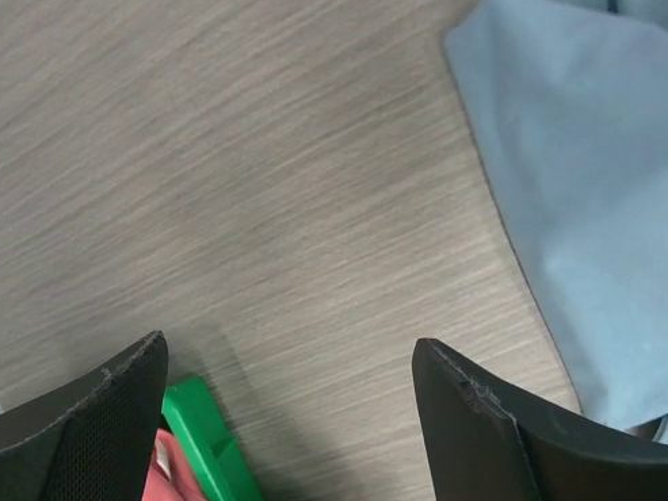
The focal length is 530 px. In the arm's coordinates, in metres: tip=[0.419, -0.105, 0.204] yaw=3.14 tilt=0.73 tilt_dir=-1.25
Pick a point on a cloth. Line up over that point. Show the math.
Cloth: at (598, 76)
Going straight down, the gripper lands at: (381, 252)
Gap right in the image ~ 0.100 m
Gap up in the image ~ 0.088 m
Image right, in the arm's axes = (cos(yaw), sin(yaw)) = (cos(3.14), sin(3.14)) = (-1.000, 0.002)
Image up, in the arm's axes = (-sin(yaw), cos(yaw)) = (-0.002, -1.000)
Move = gap right * image right + gap up * image up = 0.100 * (-1.000, 0.002) + 0.088 * (-0.002, -1.000) = (-0.100, -0.088) m
New position = tip + move = (0.419, -0.105) + (-0.100, -0.088) = (0.319, -0.193) m
Distance to move = sqrt((-0.100)**2 + (-0.088)**2) = 0.133 m
Lined up before moving (within 0.02 m)? 0.133 >= 0.02, so no
